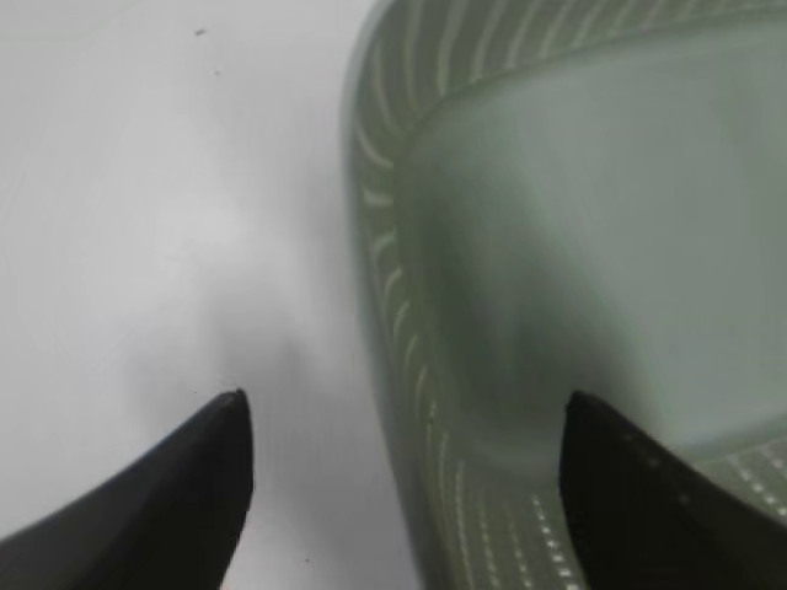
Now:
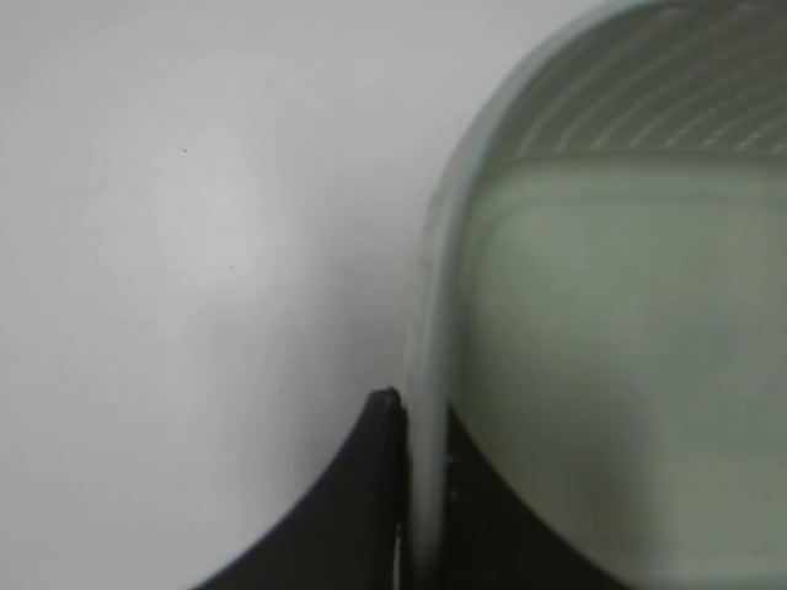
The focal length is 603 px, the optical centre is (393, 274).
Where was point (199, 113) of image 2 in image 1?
[285, 341]
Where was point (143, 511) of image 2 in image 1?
out of view
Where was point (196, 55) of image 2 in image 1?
[270, 263]
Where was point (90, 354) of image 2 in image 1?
out of view
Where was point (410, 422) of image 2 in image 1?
on the gripper
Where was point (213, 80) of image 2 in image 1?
[298, 292]
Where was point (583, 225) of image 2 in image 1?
out of view
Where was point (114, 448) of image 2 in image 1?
out of view
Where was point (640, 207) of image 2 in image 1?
out of view
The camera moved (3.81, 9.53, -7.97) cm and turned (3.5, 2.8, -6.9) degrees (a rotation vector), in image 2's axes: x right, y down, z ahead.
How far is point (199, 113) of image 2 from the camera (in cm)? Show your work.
Same point in image 1: (285, 341)
Lens distortion: small
Without the rotation = (285, 341) rotated by (-3.5, -2.8, 6.9) degrees = (244, 364)
Parallax in y = 364 - 113 = 251 px
Pixels from centre = 364 - 274 = 90 px
Depth = (focal length * move down - pixels from centre * move ahead) / parallax = (603 * 9.53 - 90 * (-7.97)) / 251 = (5746.59 - (-717.3)) / 251 = 6463.89 / 251 = 25.8 cm
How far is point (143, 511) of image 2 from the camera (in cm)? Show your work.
Same point in image 1: out of view, so can't triangulate
Estimated depth ≈ 26.1 cm
